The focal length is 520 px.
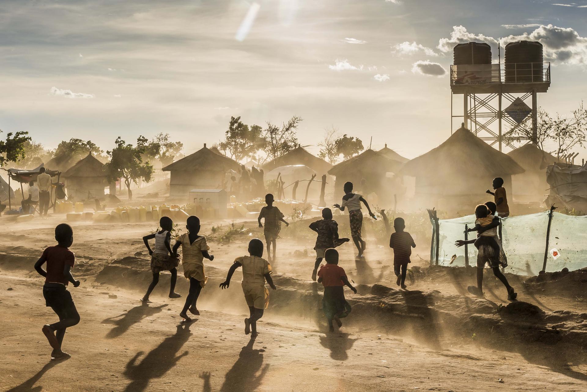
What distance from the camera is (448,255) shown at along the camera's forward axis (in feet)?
34.3

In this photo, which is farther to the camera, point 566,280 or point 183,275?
point 183,275

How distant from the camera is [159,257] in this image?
26.6ft

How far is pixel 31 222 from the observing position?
67.3ft

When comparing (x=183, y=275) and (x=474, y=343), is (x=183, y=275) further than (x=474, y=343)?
Yes

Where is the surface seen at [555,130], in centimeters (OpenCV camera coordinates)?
(1852, -460, 3672)

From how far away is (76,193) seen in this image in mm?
38562

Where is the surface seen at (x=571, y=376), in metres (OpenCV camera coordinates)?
(2.92, 1.89, 5.45)

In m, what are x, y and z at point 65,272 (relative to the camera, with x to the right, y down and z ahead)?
(-2.47, 0.83, 5.62)

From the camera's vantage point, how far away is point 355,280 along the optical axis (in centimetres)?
1005

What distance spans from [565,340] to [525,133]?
118ft

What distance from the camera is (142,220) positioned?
21.4 metres

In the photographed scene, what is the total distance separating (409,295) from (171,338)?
402 centimetres

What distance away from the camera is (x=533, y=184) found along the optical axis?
3975 cm

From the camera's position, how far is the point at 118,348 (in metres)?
5.71

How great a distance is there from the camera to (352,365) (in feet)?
18.2

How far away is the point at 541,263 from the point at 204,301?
6233 millimetres

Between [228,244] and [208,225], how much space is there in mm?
4561

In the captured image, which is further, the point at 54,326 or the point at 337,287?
the point at 337,287

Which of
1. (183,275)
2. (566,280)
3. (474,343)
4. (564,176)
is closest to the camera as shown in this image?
(474,343)

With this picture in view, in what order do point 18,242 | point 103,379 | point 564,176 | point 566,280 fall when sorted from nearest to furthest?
point 103,379 < point 566,280 < point 18,242 < point 564,176

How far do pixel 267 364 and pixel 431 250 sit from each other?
20.4ft

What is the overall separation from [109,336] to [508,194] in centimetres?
2400
